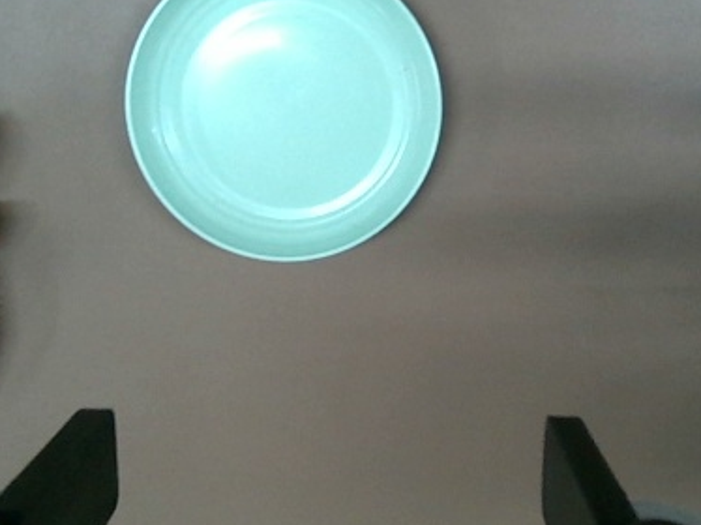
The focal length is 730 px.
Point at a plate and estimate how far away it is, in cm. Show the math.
Location: (285, 89)
Edges: (126, 103), (441, 103)
Size in the image = 441 − 126 = 315 px
Real size ≈ 19.9 cm
Depth = focal length × real size / size in the image = 730 × 19.9 / 315 = 46.1 cm
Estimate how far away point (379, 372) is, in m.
0.523
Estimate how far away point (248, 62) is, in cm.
47.0
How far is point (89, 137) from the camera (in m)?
0.485
